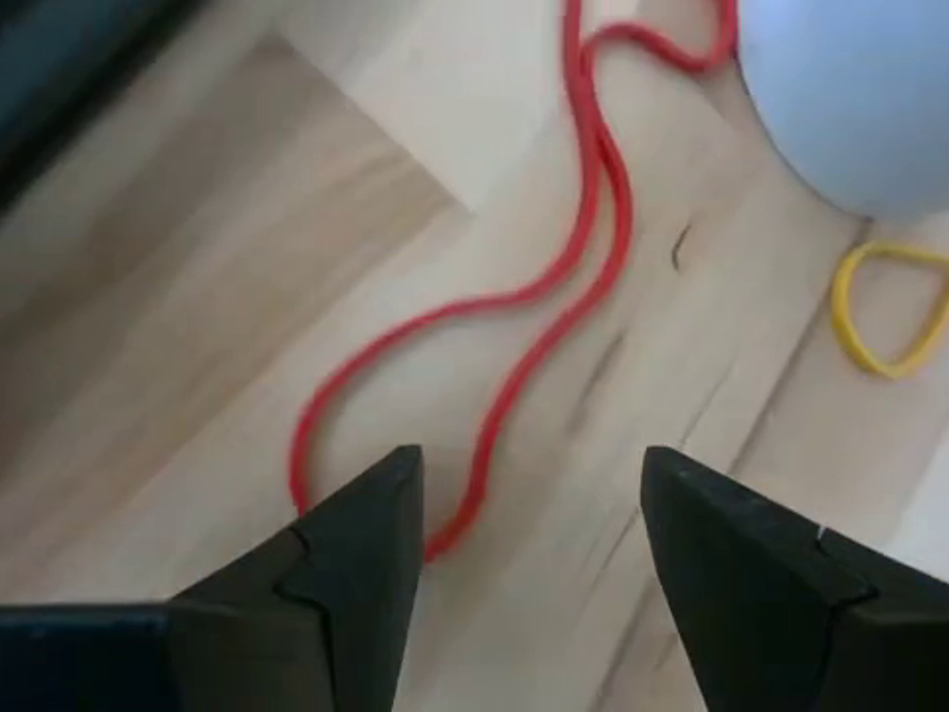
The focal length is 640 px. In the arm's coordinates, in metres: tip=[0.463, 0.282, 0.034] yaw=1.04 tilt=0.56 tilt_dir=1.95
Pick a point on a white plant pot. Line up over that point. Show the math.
White plant pot: at (932, 97)
Spot straight below the gripper: (514, 469)
Error right in the image ≈ 0.066 m
Error up in the image ≈ 0.065 m
Image right, in the arm's axes = (cos(yaw), sin(yaw)) = (cos(1.04), sin(1.04)) = (0.506, 0.862)
Image up, in the arm's axes = (-sin(yaw), cos(yaw)) = (-0.862, 0.506)
Move = error right × image right + error up × image up = 0.066 × (0.506, 0.862) + 0.065 × (-0.862, 0.506) = (-0.023, 0.090) m
New position = tip + move = (0.463, 0.282) + (-0.023, 0.090) = (0.440, 0.372) m
Length of the move = √((-0.023)² + 0.090²) = 0.093 m
Lined up before moving (within 0.02 m)? 0.093 ≥ 0.02, so no
